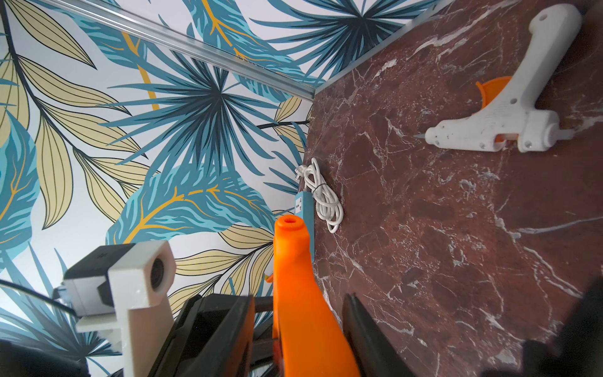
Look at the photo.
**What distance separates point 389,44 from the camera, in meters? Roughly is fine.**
0.39 m.

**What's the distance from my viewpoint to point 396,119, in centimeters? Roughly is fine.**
33 cm.

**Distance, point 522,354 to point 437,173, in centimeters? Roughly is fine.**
17 cm.

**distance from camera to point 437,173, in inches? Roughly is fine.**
10 in.

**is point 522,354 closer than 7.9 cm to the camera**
No.

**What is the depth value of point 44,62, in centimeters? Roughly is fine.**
46 cm.

